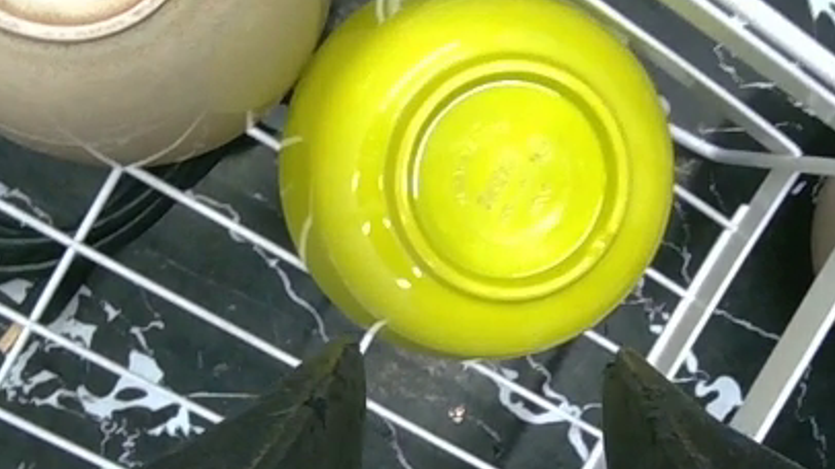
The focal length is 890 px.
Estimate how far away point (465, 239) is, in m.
0.218
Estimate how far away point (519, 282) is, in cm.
22.0
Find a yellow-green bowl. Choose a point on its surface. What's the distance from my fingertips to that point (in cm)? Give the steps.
Where the fingertips would meet: pixel (480, 359), depth ≈ 14.9 cm
Yellow-green bowl: pixel (476, 161), depth ≈ 21.5 cm
Ahead = object depth - fingertip depth = 21.5 - 14.9 = 6.6 cm
Right of the fingertips ≈ -0.2 cm
Down from the fingertips ≈ -4.0 cm
Distance = sqrt(ahead^2 + right^2 + down^2) = sqrt(6.6^2 + (-0.2)^2 + (-4.0)^2) = 7.7 cm
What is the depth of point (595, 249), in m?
0.222
